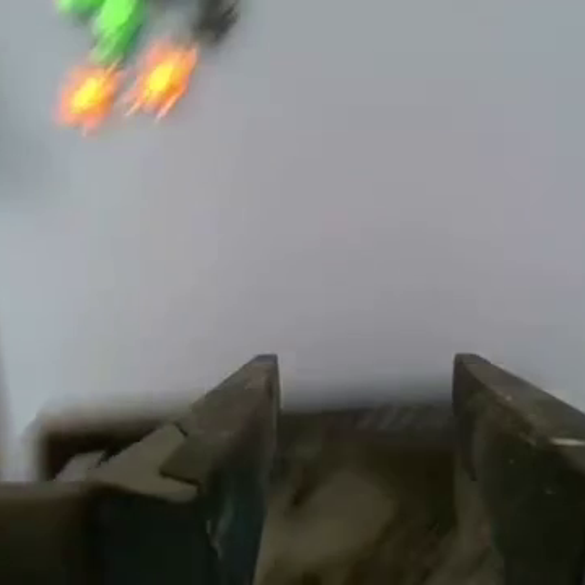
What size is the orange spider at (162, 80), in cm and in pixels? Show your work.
Physical size ~ 3.3 cm
Endpoints: (150, 109), (178, 45)
Size in the image = sqrt((178 - 150)**2 + (109 - 45)**2) = 70 px
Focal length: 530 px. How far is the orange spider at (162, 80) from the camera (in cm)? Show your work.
Distance from the camera = focal length * physical size / size in the image = 530 * 3.3 / 70 = 25.0 cm
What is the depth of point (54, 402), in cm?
23.3
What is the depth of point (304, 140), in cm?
22.2
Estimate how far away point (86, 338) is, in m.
0.23
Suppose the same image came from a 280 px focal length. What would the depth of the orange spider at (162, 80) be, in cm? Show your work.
Distance from the camera = focal length * physical size / size in the image = 280 * 3.3 / 70 = 13.2 cm
